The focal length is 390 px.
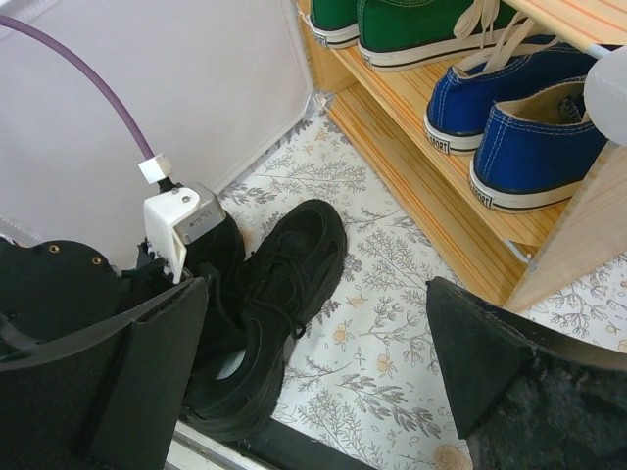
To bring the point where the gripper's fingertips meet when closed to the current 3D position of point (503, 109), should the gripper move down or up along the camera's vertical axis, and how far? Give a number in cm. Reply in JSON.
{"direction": "up", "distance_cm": 10.4}

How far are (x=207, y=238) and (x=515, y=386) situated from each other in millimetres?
422

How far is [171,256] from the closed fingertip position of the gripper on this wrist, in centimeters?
18.4

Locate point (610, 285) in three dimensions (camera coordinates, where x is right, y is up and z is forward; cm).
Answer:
(31.0, -4.8, 39.9)

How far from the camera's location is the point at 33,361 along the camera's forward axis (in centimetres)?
6.8

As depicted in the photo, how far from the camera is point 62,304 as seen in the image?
0.23 m

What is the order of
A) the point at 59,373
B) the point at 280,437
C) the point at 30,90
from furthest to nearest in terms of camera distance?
the point at 280,437 → the point at 30,90 → the point at 59,373

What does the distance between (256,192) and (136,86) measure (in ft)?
0.71

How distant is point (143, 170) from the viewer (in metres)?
0.30

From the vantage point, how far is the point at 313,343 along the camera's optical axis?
436 millimetres

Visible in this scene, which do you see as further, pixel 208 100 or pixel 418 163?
pixel 418 163

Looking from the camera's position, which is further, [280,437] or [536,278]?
[280,437]

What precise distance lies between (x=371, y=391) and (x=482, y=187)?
0.24 m

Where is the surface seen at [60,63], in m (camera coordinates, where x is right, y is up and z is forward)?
(-0.220, 0.151, 0.325)

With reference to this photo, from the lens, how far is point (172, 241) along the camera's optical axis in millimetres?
285

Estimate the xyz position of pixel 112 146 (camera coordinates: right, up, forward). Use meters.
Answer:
(-0.215, 0.098, 0.399)

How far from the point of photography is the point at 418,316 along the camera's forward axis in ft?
1.40

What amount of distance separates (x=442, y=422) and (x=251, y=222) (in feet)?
1.10

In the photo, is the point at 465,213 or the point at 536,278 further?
the point at 465,213

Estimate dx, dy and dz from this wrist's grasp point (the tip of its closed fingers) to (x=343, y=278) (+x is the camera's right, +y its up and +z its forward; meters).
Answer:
(0.033, -0.029, 0.317)

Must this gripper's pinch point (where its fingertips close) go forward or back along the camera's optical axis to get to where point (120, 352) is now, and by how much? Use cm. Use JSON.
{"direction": "back", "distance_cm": 6.4}

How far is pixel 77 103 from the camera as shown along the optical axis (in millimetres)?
352

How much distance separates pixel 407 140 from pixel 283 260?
0.25 m

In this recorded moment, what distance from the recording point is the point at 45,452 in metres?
0.07

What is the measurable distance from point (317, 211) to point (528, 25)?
0.850ft

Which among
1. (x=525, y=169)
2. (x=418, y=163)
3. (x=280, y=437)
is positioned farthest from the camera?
(x=418, y=163)

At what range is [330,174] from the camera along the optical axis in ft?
1.78
